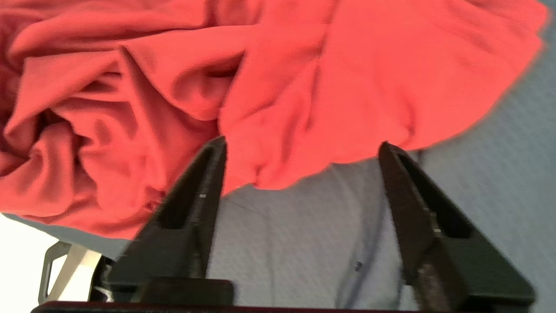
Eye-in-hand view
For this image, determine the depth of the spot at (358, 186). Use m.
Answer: The camera is 0.219m from the spot at (358, 186).
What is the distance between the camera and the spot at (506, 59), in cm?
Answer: I'd estimate 18.2cm.
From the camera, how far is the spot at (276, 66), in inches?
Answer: Estimated at 7.8in.
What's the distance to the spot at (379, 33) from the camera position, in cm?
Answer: Somewhere near 19.6cm.
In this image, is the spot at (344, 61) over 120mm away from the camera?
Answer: yes
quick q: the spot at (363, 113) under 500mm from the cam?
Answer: yes
